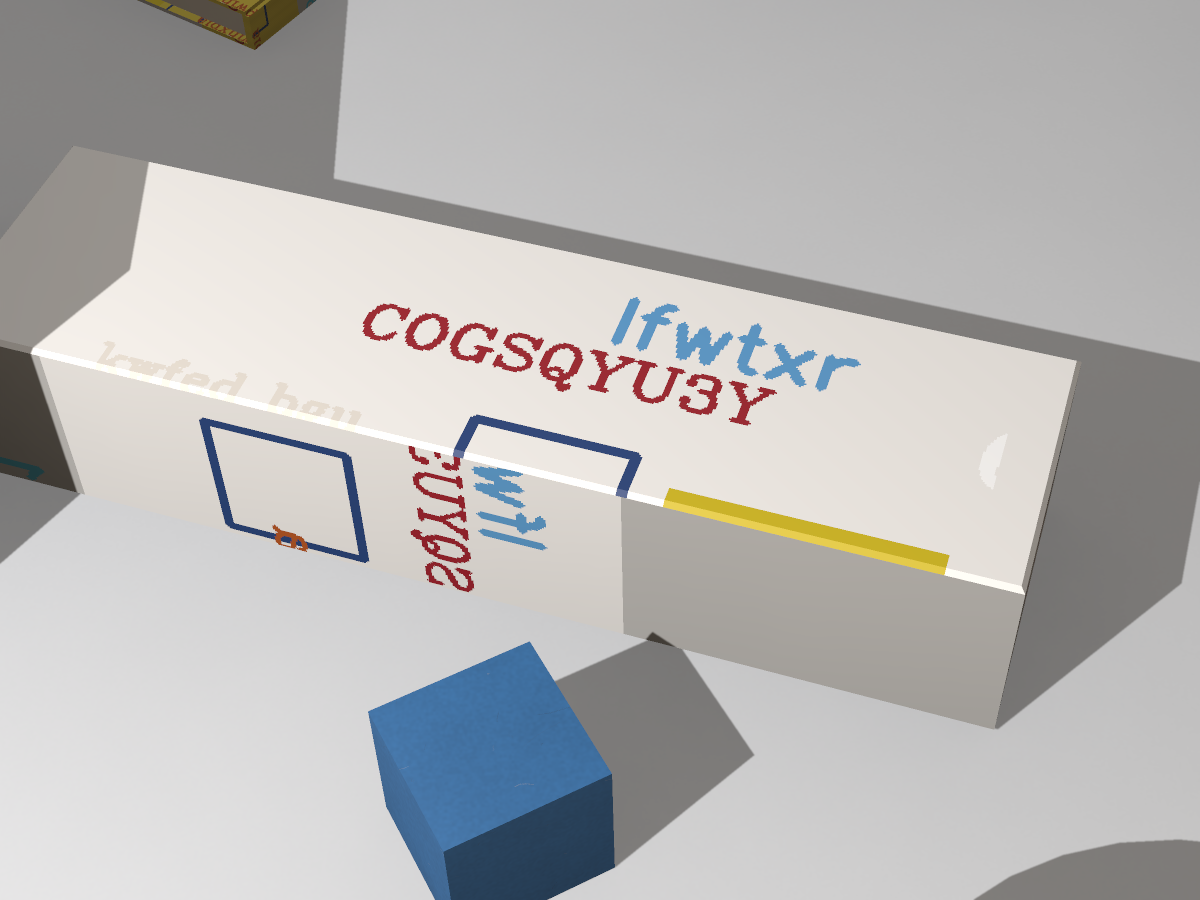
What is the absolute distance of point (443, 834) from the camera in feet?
0.906

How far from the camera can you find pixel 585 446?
31.0cm

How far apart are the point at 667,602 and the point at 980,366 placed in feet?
0.207

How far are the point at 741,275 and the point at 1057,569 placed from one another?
3.51 inches

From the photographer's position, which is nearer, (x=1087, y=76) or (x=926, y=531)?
(x=926, y=531)

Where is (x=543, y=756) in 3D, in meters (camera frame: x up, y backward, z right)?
(-0.044, -0.284, -0.008)

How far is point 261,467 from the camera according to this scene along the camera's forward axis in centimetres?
32.9

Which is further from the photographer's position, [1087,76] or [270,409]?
[1087,76]

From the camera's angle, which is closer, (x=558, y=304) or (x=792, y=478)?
(x=792, y=478)

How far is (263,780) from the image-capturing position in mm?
314

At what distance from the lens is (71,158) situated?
0.358m

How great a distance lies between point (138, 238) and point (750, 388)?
0.110 meters

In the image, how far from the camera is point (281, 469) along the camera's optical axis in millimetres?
327

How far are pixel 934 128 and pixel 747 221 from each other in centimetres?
4.9

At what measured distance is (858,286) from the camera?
38.5 cm

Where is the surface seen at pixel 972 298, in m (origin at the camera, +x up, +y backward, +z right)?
(0.029, -0.382, 0.072)

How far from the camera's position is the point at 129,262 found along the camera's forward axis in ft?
1.114

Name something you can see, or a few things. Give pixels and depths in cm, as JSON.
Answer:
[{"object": "box", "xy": [535, 426], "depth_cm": 31.3}]
